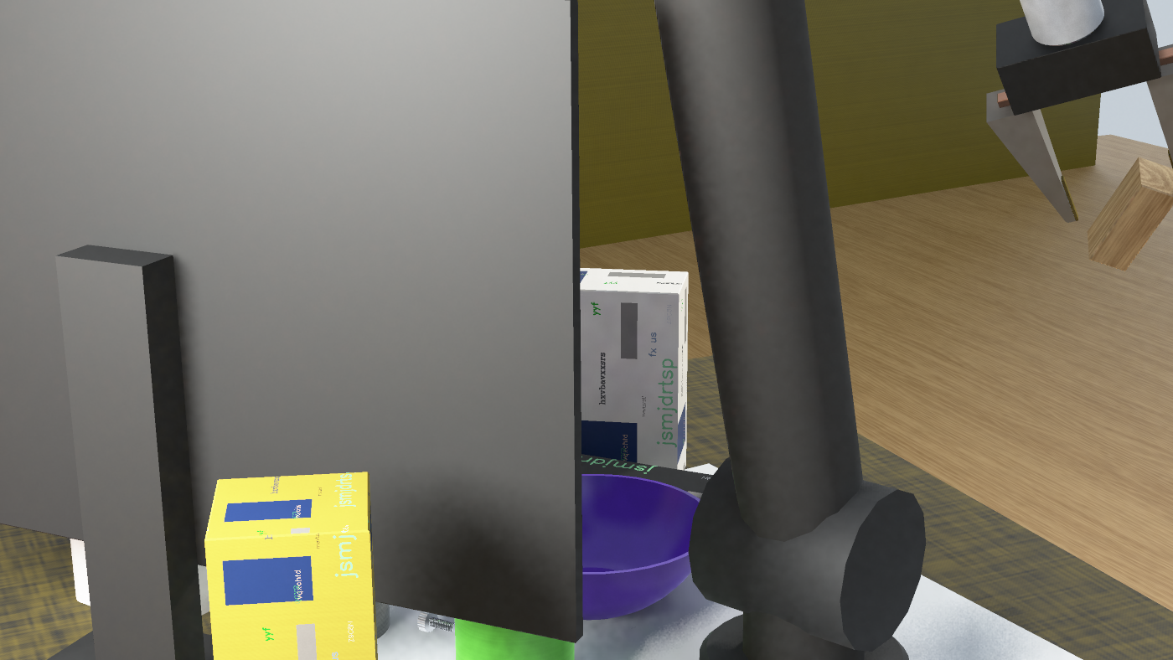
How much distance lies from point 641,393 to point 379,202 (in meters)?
0.490

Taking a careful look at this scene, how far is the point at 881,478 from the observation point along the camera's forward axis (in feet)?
4.380

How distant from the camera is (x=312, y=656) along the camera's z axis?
761mm

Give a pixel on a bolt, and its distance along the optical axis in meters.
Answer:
(433, 622), 1.088 meters

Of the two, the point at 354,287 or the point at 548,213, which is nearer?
the point at 548,213

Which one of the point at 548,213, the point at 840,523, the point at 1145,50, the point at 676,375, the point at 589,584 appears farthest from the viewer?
the point at 676,375

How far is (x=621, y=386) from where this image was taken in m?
1.288

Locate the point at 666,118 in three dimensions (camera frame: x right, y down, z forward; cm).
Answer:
(24.8, -65.5, 537.2)

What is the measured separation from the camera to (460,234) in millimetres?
815

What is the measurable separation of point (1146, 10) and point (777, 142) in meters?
0.442

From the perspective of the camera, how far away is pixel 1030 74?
115.3 cm

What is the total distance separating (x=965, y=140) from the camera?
6.073 metres

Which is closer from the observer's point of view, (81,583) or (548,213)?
(548,213)

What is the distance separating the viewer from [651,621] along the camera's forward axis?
1.107m

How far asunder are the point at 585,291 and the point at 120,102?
0.466 m

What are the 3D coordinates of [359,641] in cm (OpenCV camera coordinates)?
(-10.0, 13.7, 76.2)

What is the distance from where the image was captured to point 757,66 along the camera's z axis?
2.625 feet

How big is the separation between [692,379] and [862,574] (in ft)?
2.123
